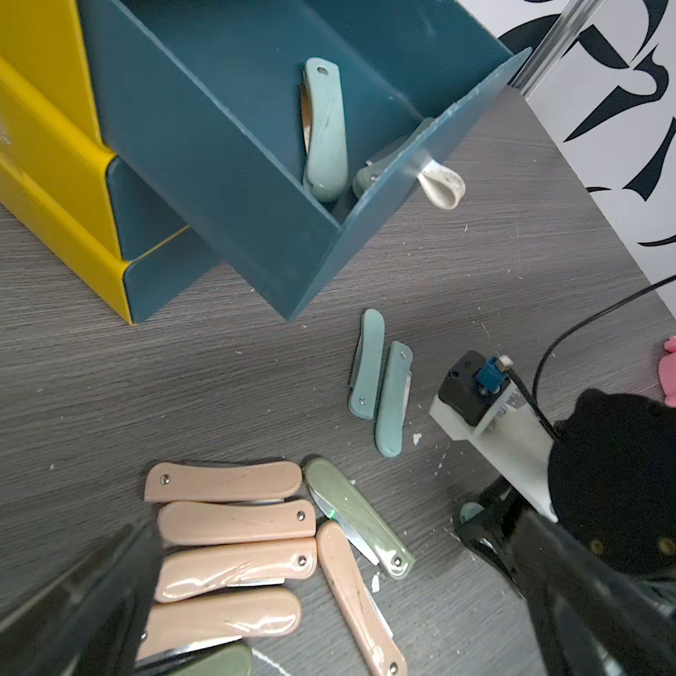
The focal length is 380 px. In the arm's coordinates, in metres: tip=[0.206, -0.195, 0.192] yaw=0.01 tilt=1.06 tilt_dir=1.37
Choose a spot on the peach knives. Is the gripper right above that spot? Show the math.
Peach knives: pixel (226, 479)
Where the gripper would land: (232, 559)
Error right in the image ≈ -0.010 m
Error up in the image ≈ 0.043 m
Image right, in the arm's axes = (cos(yaw), sin(yaw)) = (cos(0.01), sin(0.01)) = (1.000, 0.010)
Image up, in the arm's axes = (-sin(yaw), cos(yaw)) = (-0.010, 1.000)
Move = error right * image right + error up * image up = -0.010 * (1.000, 0.010) + 0.043 * (-0.010, 1.000) = (-0.010, 0.043) m
Target = tip + move = (0.206, -0.195) + (-0.010, 0.043) = (0.196, -0.152) m
Distance to move = sqrt((-0.010)^2 + 0.043^2) = 0.044 m
Lined up (within 0.02 m)? 0.044 >= 0.02, so no
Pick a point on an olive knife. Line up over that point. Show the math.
Olive knife: pixel (357, 514)
Where the gripper would land: (232, 559)
Error right in the image ≈ 0.084 m
Error up in the image ≈ 0.027 m
Image right, in the arm's axes = (cos(yaw), sin(yaw)) = (cos(0.01), sin(0.01)) = (1.000, 0.010)
Image up, in the arm's axes = (-sin(yaw), cos(yaw)) = (-0.010, 1.000)
Move = error right * image right + error up * image up = 0.084 * (1.000, 0.010) + 0.027 * (-0.010, 1.000) = (0.084, 0.028) m
Target = tip + move = (0.206, -0.195) + (0.084, 0.028) = (0.290, -0.167) m
Distance to move = sqrt(0.084^2 + 0.028^2) = 0.089 m
Lined up before moving (within 0.02 m)? 0.089 >= 0.02, so no
